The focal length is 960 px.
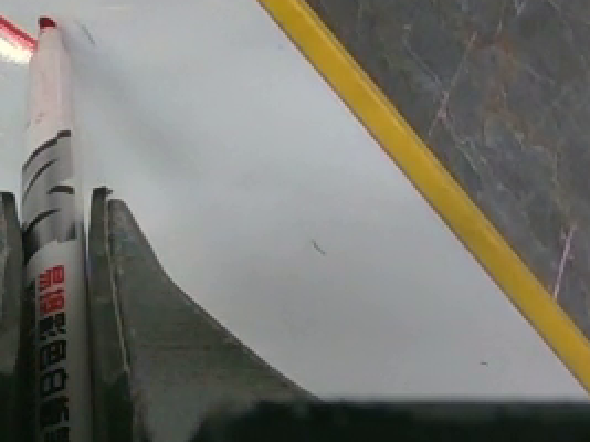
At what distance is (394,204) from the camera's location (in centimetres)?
19.1

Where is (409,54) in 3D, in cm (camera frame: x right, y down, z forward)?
(4.3, -6.5, 38.4)

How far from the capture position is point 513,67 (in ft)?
1.34

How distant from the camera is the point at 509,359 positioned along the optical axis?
0.676ft

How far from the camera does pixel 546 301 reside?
0.20 metres

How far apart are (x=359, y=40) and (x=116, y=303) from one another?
0.951 feet

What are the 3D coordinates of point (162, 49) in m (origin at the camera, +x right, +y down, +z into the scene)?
(-0.025, -0.032, 0.179)

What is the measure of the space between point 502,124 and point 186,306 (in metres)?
0.32

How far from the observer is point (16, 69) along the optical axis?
7.26 inches

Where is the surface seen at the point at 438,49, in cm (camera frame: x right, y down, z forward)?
(5.4, -6.8, 39.1)

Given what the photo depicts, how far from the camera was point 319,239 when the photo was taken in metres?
0.20

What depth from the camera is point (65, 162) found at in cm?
14.7

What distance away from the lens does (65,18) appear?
0.18m

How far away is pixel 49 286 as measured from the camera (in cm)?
10.4

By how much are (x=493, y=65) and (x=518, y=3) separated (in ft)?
0.09

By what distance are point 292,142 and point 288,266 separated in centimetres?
2.8
